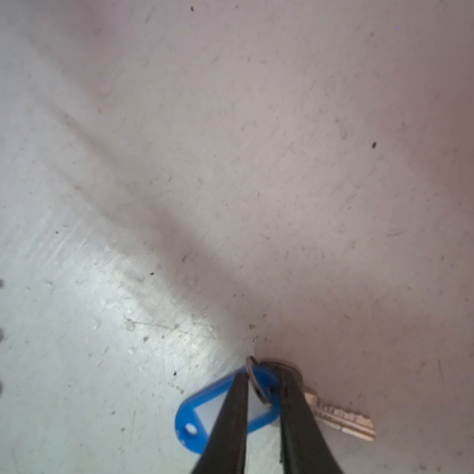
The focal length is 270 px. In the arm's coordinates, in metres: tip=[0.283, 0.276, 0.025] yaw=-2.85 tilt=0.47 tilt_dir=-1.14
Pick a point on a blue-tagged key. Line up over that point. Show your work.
Blue-tagged key: pixel (207, 414)
Going straight down, the gripper lands at: (259, 369)
Error right in the picture ≈ -0.021 m
Error up in the picture ≈ -0.019 m
Picture right, in the arm's axes = (cos(yaw), sin(yaw)) = (cos(-2.85), sin(-2.85)) = (-0.958, -0.287)
Picture up, in the arm's axes = (-sin(yaw), cos(yaw)) = (0.287, -0.958)
Move = error right × picture right + error up × picture up = -0.021 × (-0.958, -0.287) + (-0.019) × (0.287, -0.958) = (0.015, 0.024) m
Goal = tip + move = (0.283, 0.276) + (0.015, 0.024) = (0.298, 0.300) m
Length of the move = √(0.015² + 0.024²) = 0.028 m
Already lined up (within 0.02 m)? 0.028 ≥ 0.02, so no
